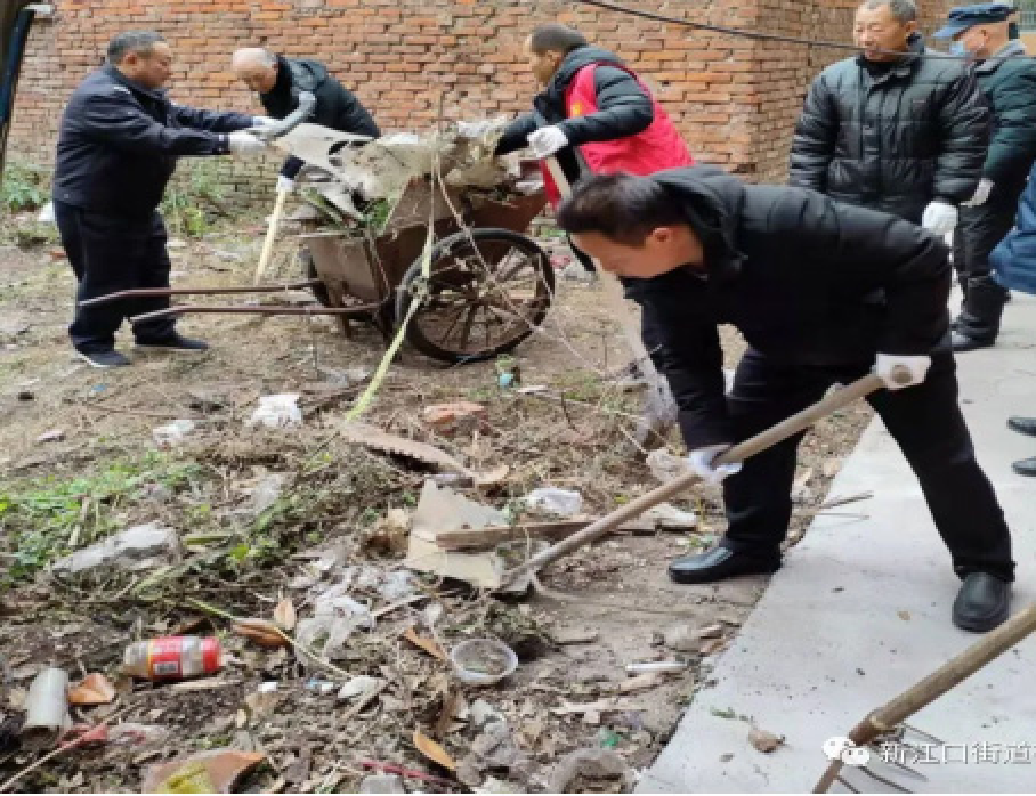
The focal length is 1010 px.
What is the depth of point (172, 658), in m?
2.826
